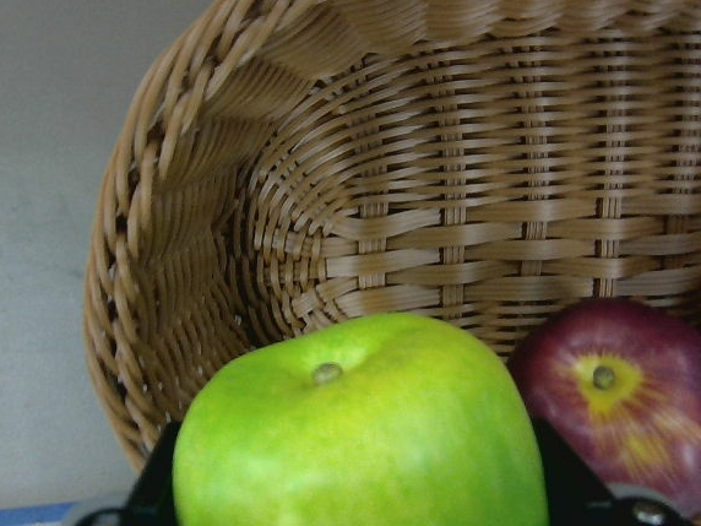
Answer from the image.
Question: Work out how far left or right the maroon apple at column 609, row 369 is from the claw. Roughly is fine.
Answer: My estimate is 9 cm to the right.

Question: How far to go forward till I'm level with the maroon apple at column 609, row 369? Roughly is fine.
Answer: About 3 cm along the axis.

